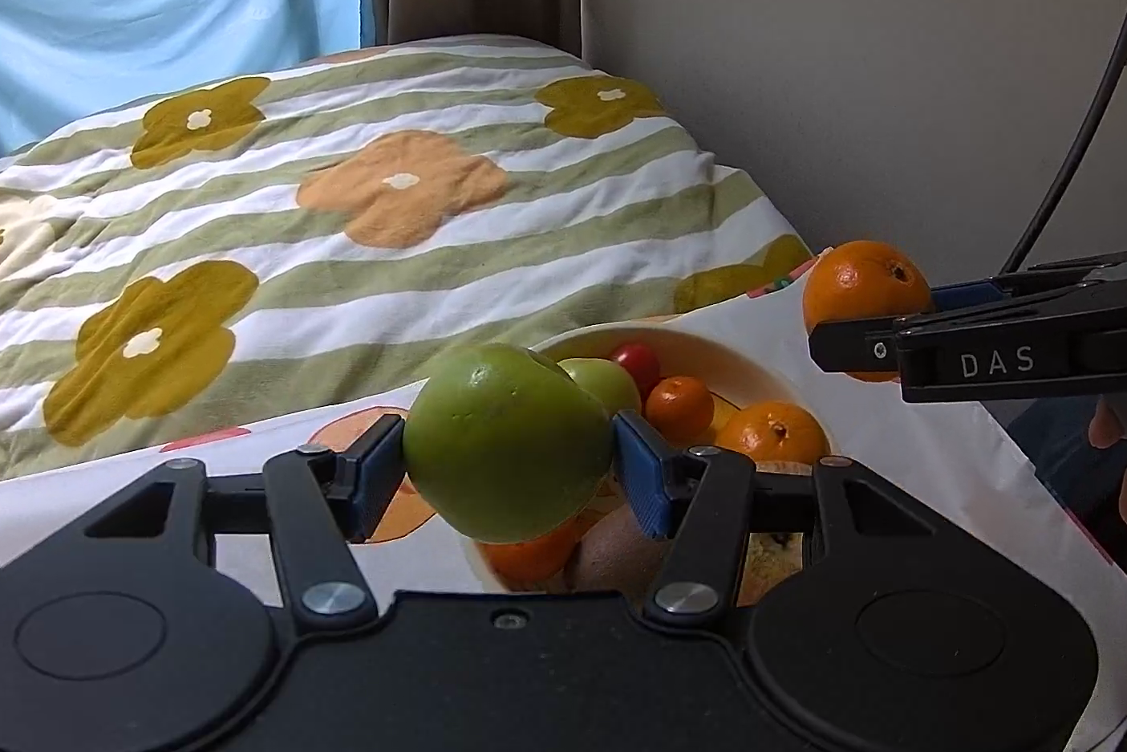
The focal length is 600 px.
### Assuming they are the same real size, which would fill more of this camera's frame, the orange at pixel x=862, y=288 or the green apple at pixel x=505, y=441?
The green apple

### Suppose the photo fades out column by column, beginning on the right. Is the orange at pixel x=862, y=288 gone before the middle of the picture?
Yes

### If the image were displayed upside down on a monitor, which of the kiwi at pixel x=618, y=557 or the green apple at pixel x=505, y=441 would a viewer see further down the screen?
The green apple

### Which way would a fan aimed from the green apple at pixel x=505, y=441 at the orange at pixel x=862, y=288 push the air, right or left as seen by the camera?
Right

